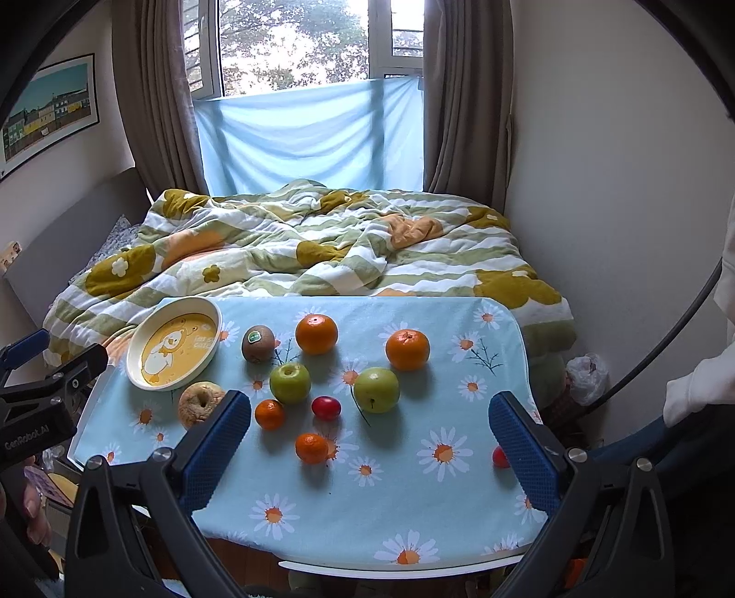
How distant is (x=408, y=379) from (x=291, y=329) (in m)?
0.196

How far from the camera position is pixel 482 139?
1.146 metres

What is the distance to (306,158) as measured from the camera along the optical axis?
140.3cm

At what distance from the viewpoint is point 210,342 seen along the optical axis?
0.405 meters

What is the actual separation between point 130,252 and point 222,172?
0.909m

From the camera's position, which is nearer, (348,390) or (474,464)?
(474,464)

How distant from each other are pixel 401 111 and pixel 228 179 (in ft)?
3.621

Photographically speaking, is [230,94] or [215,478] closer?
[215,478]

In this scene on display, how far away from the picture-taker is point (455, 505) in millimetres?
241

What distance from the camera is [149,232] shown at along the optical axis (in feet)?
3.044

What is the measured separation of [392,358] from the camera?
357 millimetres

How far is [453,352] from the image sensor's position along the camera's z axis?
39.3 cm

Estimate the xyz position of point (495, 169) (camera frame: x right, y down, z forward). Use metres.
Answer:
(0.651, -0.742, 1.194)

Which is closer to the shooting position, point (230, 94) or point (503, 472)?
point (503, 472)

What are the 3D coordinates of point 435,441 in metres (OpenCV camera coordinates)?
(0.079, 0.148, 0.299)

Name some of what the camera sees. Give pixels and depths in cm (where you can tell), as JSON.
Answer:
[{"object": "kiwi", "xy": [257, 344], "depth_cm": 36.9}, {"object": "plastic bag", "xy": [586, 375], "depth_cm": 61.9}, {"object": "wrinkled brown apple", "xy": [199, 404], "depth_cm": 27.7}, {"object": "striped flower quilt", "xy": [322, 244]}, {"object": "light blue daisy cloth", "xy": [414, 497], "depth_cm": 25.3}, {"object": "empty yellow duck plate", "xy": [173, 342], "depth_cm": 40.5}]

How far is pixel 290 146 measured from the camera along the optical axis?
135.3 cm

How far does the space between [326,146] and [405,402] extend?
58.58 inches
